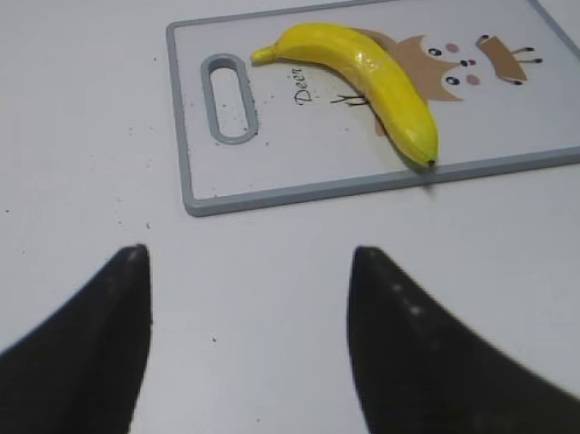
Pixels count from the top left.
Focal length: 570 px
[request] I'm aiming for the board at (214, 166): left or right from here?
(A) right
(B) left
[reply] B
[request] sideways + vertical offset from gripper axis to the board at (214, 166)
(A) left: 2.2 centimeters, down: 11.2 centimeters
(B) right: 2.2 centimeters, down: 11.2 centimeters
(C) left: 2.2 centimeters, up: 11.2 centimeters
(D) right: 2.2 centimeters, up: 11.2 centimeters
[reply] A
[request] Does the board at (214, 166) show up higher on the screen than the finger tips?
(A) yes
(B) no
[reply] A
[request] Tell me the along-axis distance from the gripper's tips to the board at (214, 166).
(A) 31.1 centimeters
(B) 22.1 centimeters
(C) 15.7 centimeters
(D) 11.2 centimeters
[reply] A
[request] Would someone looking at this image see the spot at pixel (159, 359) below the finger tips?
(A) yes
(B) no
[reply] A
